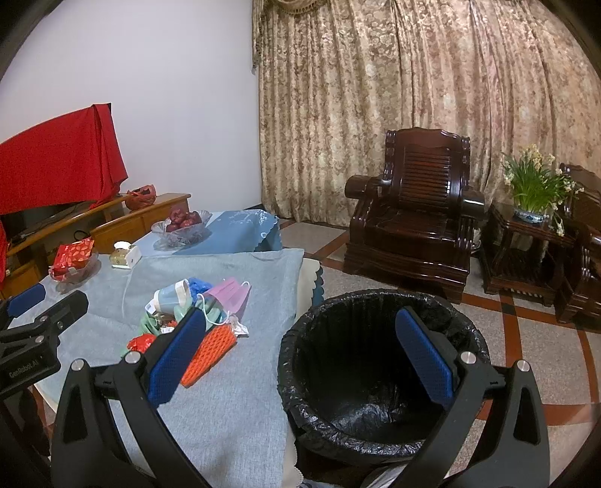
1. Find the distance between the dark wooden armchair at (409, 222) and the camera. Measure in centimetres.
134 cm
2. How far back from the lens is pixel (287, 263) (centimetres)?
57 cm
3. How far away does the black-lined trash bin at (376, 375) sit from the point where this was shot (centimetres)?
45 cm
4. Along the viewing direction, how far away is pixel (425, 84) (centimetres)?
131 cm
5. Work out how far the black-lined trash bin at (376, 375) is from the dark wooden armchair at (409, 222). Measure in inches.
44 in
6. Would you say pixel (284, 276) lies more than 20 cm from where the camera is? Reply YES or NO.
YES
